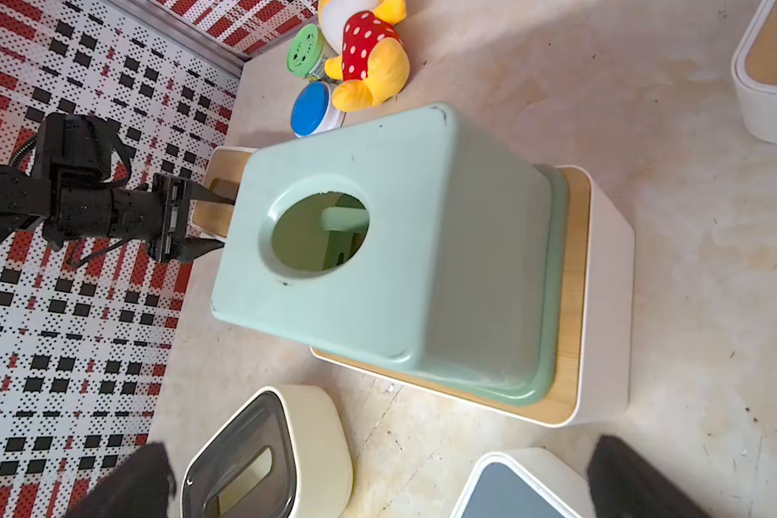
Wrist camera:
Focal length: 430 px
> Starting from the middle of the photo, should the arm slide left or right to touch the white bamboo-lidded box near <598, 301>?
right
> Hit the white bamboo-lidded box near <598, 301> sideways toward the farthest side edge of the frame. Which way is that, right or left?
left
